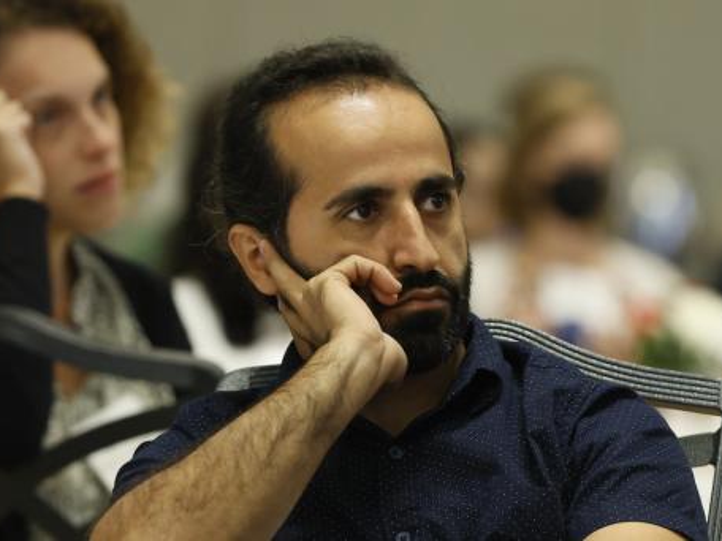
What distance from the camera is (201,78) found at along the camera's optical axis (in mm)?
14321

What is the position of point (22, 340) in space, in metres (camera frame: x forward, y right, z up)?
(4.12, -0.42, -0.09)

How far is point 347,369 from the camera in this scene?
10.3 ft

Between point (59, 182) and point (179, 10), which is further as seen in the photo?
point (179, 10)

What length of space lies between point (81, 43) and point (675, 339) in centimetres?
157

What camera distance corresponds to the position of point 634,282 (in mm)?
9538

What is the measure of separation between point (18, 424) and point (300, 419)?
5.05ft

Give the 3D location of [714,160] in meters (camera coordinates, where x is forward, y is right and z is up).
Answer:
(15.45, 1.65, 0.51)

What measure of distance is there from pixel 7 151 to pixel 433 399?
1.56 m

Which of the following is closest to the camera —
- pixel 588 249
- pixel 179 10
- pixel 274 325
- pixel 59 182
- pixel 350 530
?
pixel 350 530

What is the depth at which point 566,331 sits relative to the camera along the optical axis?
679cm

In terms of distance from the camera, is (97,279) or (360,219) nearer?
(360,219)

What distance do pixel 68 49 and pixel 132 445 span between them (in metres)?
0.62

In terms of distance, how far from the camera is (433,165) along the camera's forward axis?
3365mm

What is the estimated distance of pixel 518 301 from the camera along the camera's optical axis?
8921 mm

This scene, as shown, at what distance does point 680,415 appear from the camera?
22.9ft

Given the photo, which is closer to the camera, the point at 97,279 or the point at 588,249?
the point at 97,279

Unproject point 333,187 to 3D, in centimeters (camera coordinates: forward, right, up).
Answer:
(337, -3, 8)

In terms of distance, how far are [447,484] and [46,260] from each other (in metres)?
1.59

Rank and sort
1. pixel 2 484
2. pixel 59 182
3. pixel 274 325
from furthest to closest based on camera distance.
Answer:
pixel 274 325
pixel 59 182
pixel 2 484

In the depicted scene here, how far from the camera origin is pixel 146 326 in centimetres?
528

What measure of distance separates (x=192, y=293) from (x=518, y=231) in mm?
3177

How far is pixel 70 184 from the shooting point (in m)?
5.13
